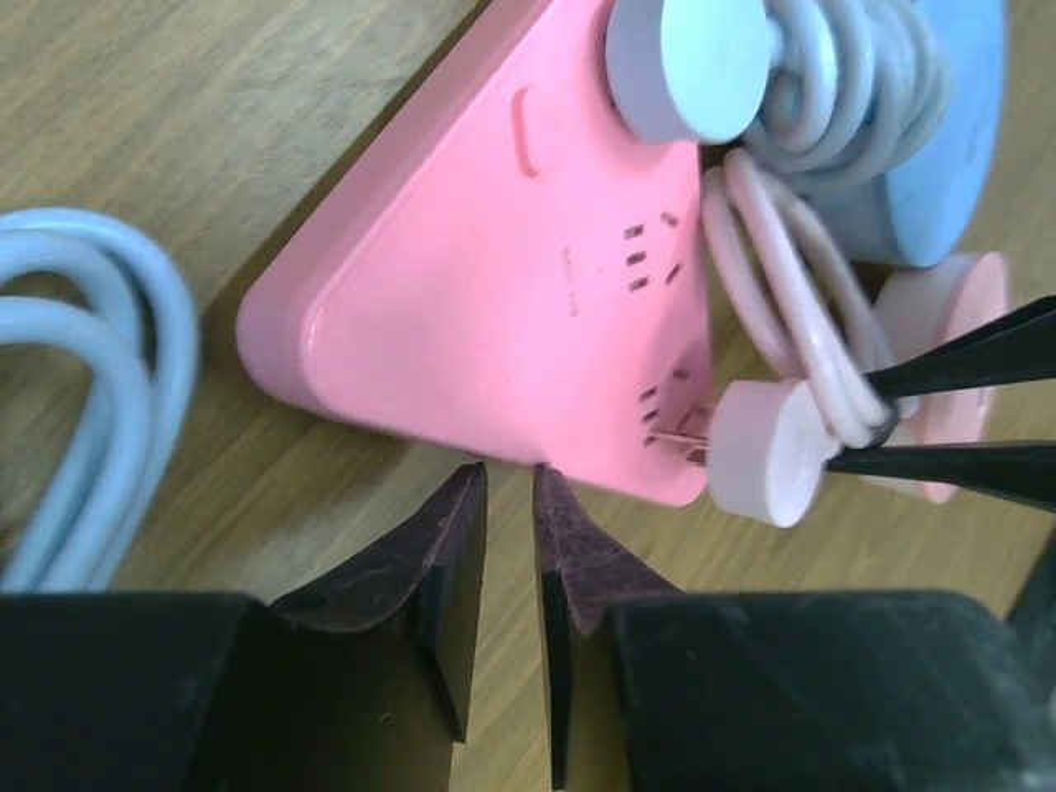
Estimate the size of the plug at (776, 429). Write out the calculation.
Physical span ~ 3.4 cm
Edges: (750, 517), (792, 378)
Span in pixels = sqrt((792 - 750)**2 + (517 - 378)**2) = 145 px
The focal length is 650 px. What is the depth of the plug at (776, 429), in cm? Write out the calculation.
Distance = focal length * physical span / span in pixels = 650 * 3.4 / 145 = 15.2 cm
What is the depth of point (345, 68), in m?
0.15
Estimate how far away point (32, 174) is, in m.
0.12
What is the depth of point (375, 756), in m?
0.06
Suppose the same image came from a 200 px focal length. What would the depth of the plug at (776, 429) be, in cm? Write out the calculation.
Distance = focal length * physical span / span in pixels = 200 * 3.4 / 145 = 4.7 cm
